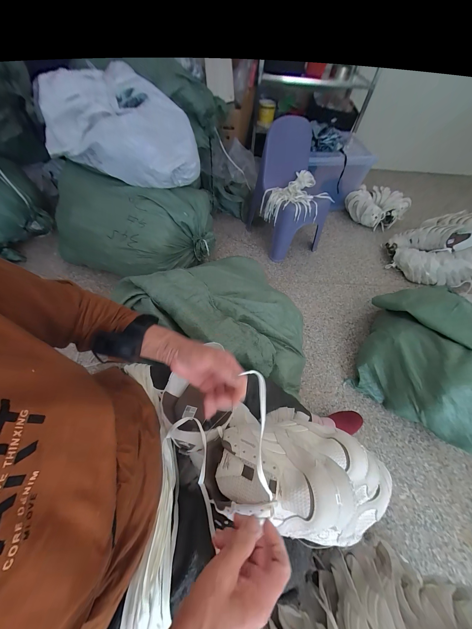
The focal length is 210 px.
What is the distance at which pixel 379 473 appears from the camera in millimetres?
348

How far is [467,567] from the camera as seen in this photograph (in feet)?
2.04

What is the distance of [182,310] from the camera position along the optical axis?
619 mm

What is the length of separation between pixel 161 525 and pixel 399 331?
3.015 ft

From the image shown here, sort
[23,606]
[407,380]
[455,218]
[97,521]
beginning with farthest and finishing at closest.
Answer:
[455,218] > [407,380] > [97,521] > [23,606]

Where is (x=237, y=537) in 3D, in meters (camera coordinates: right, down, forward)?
(0.002, 0.258, 0.242)

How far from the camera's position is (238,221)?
1.48 metres

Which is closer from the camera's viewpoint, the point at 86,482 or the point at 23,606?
the point at 23,606

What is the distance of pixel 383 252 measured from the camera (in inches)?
53.05

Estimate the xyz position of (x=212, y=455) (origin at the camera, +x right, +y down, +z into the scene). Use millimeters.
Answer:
(-42, 246, 365)

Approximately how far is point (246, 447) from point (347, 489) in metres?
0.14

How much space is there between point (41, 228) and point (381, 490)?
1850 mm

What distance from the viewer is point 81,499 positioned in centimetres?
22.8

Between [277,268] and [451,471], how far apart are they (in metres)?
1.10

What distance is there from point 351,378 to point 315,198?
2.973 ft

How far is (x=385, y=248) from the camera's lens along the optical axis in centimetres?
135.1

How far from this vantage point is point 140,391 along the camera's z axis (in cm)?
43.3

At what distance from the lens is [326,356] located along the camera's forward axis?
974 mm

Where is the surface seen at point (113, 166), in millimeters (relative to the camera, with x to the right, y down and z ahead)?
(-546, -657, 934)

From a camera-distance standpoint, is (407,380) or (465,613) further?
(407,380)

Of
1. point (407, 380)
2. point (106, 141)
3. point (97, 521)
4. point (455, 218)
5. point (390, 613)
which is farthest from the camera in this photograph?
point (455, 218)

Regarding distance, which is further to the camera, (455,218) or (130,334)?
(455,218)

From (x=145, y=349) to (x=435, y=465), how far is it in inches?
42.67
